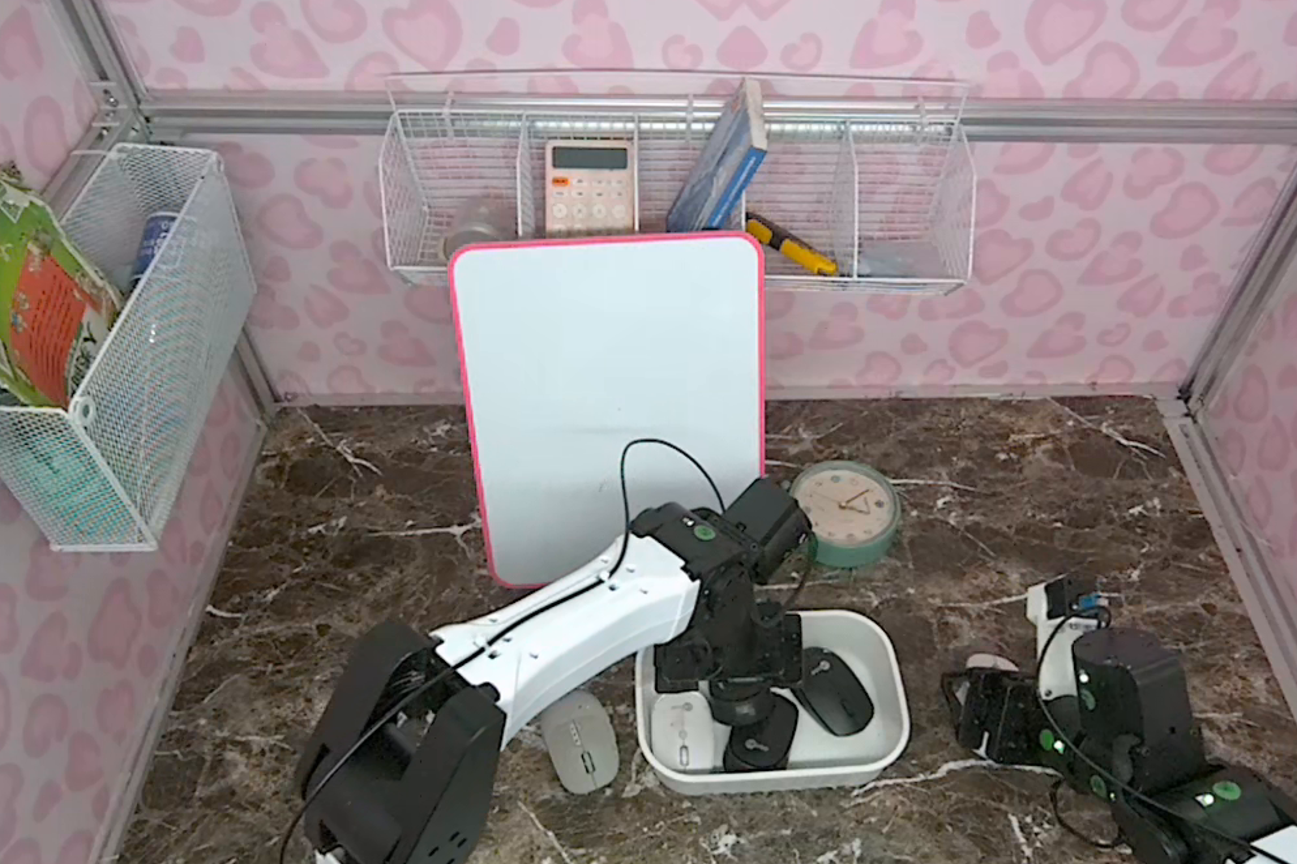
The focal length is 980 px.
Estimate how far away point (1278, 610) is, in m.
1.066
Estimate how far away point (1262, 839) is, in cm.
56.5
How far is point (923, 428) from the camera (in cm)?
120.3
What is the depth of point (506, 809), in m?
0.899
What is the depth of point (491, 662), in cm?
52.7
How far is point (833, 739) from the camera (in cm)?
93.0
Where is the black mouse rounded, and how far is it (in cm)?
(830, 692), 94.8 cm
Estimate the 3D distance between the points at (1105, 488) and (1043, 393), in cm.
16.7
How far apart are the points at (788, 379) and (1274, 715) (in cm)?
64.7
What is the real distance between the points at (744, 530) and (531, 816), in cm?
37.0
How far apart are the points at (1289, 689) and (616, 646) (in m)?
0.772
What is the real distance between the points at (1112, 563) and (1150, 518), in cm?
8.7
